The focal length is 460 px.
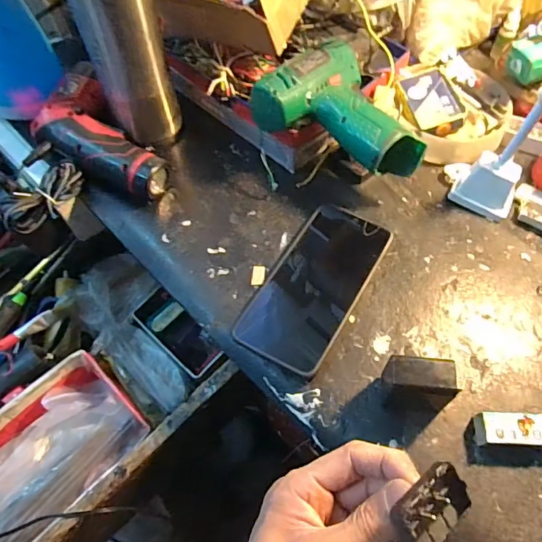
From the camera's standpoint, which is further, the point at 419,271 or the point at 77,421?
the point at 77,421

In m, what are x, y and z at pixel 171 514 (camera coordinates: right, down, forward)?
(-0.158, 0.393, 0.736)

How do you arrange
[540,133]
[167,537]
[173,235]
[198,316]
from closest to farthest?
1. [198,316]
2. [173,235]
3. [540,133]
4. [167,537]

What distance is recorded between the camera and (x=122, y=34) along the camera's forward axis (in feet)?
1.354

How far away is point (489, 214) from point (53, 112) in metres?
0.433

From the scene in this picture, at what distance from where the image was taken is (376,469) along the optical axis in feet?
0.806

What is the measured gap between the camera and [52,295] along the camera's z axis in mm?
550

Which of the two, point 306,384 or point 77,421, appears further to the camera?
point 77,421

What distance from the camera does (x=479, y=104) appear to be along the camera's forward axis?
0.477 meters

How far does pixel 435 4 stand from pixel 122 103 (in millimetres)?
352

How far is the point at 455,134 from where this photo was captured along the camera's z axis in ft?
1.517

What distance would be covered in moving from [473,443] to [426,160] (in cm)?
28.4

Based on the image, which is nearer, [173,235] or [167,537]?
[173,235]

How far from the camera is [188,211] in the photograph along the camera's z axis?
45.2cm

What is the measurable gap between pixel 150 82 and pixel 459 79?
33.8 cm

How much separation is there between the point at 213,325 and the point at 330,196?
0.176 m

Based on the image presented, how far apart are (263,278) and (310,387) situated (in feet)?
0.350

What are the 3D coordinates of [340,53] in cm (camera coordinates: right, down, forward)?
(6.9, -21.1, 45.0)

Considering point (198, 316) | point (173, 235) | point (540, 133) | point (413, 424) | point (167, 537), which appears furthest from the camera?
point (167, 537)

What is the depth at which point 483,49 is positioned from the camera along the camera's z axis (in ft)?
1.984

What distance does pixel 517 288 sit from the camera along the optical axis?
0.390 m

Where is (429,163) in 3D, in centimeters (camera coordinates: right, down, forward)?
(16.7, -11.3, 46.8)

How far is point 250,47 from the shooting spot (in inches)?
18.69
